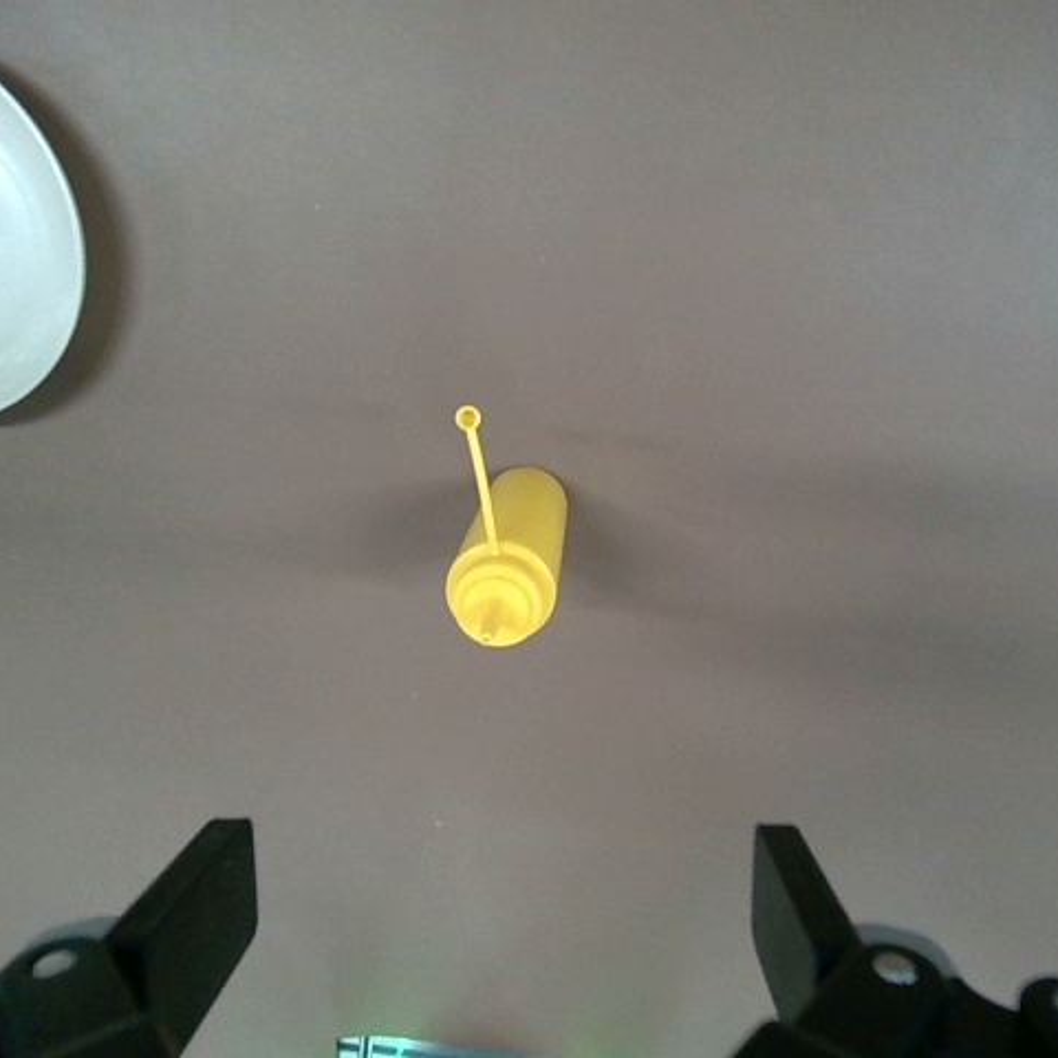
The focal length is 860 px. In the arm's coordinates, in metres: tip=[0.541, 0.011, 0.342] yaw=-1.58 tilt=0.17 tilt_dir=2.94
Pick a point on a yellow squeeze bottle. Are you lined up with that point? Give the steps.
Yellow squeeze bottle: pixel (501, 585)
Going straight down, the gripper lands at: (561, 469)
Gap right in the picture ≈ -0.021 m
Gap up in the picture ≈ -0.017 m
Picture right, in the arm's axes = (cos(yaw), sin(yaw)) = (cos(-1.58), sin(-1.58)) = (-0.009, -1.000)
Picture up, in the arm's axes = (-sin(yaw), cos(yaw)) = (1.000, -0.009)
Move = gap right · picture right + gap up · picture up = -0.021 · (-0.009, -1.000) + (-0.017) · (1.000, -0.009) = (-0.017, 0.021) m
Target = tip + move = (0.541, 0.011) + (-0.017, 0.021) = (0.524, 0.032) m
Length of the move = √((-0.017)² + 0.021²) = 0.027 m
Lined up (within 0.02 m)? 0.027 ≥ 0.02, so no
